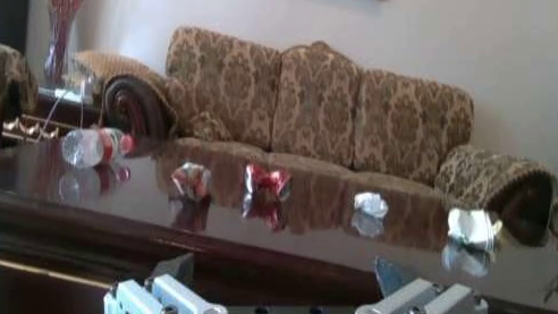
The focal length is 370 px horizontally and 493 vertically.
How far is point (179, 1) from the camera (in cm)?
266.4
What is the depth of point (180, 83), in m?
2.00
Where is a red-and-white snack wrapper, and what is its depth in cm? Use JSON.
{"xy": [193, 177], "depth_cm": 71.8}
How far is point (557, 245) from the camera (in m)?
1.04
